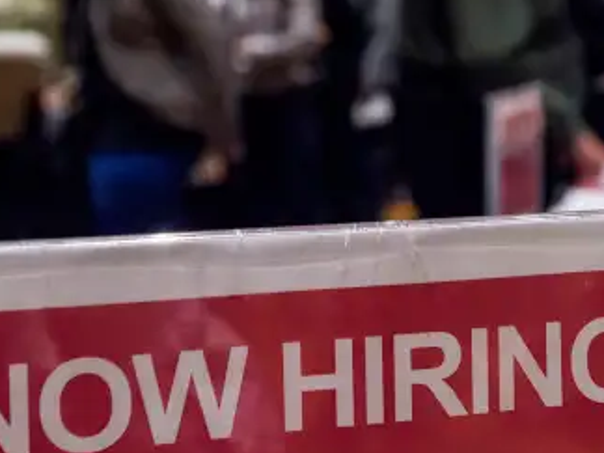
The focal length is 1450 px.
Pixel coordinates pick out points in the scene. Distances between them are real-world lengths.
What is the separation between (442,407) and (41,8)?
2.97 metres

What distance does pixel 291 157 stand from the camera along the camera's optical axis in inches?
199

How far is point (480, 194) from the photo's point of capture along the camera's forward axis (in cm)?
271

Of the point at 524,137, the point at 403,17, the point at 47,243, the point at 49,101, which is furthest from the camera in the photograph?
the point at 49,101

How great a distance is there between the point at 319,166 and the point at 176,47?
2548mm

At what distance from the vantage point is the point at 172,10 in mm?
2838

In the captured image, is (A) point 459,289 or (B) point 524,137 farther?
(B) point 524,137

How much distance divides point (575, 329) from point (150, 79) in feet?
7.48

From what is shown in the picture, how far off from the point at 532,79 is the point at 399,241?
6.58ft

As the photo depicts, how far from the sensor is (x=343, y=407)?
1.98 feet

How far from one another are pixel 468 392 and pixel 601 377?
0.06 meters

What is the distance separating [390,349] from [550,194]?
1.96 m

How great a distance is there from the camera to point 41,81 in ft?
11.1

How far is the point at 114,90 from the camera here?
9.42 ft

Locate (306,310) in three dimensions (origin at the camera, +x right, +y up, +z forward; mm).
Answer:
(2, -34, 597)

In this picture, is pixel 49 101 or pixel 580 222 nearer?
pixel 580 222

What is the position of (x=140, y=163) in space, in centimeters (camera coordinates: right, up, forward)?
(-32, 13, 292)

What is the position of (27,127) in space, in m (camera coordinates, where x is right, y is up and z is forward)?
(-0.65, 0.23, 3.42)

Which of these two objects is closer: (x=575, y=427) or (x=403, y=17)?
(x=575, y=427)

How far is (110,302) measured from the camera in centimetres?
58

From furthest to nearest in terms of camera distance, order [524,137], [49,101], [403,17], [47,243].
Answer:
[49,101] → [403,17] → [524,137] → [47,243]

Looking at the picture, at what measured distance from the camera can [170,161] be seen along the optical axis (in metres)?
2.94

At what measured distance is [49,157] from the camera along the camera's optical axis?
3.40 meters
